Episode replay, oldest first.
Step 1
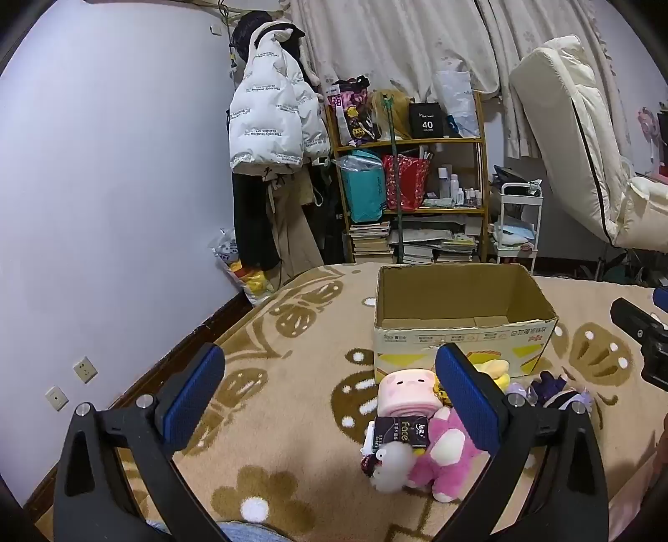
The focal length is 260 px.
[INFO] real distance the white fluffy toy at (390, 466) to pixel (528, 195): 102.6 cm
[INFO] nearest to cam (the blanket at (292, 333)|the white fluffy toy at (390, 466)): The white fluffy toy
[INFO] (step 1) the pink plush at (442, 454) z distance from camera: 18.0 cm
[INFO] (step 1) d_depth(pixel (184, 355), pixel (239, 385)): 68.0 cm
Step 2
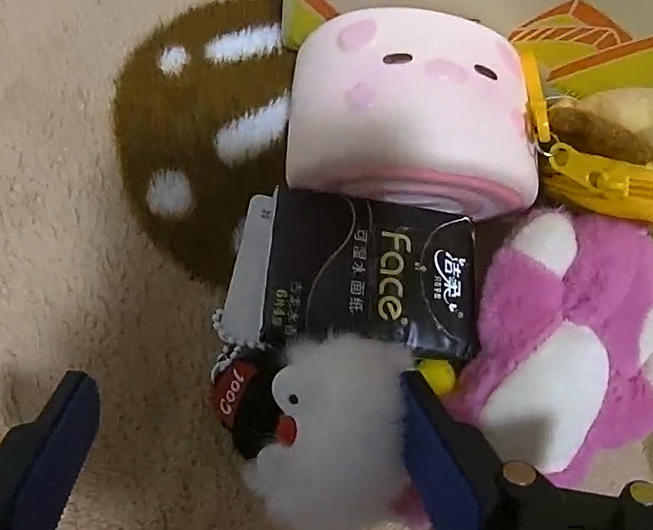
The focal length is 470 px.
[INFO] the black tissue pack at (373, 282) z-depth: 13.7 cm
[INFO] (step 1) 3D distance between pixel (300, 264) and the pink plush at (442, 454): 114.8 cm
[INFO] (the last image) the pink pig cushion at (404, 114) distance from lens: 12.8 cm
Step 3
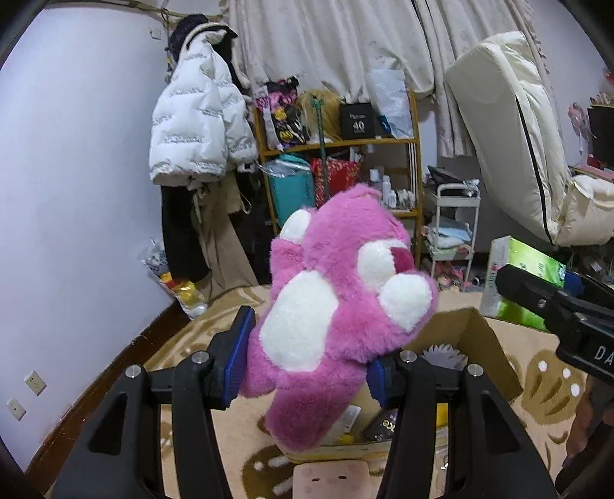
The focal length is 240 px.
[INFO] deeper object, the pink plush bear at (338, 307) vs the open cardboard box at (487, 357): The open cardboard box
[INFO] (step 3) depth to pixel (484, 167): 76.4 cm
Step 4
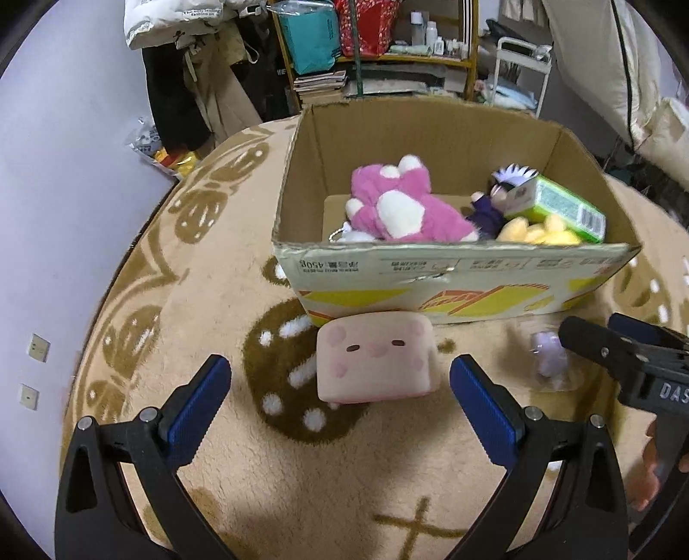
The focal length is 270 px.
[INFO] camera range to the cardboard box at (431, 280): 12.4 cm
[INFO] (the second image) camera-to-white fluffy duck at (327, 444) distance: 11.0 cm
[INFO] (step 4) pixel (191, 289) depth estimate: 24.0 cm
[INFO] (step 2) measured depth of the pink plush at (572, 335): 12.4 cm
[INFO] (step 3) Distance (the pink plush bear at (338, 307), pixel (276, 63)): 129.7 cm
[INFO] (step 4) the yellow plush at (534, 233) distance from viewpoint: 12.9 cm
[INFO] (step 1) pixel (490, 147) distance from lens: 102.8 cm
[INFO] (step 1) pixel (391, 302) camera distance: 41.2 cm
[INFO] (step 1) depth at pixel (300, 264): 127.9 cm
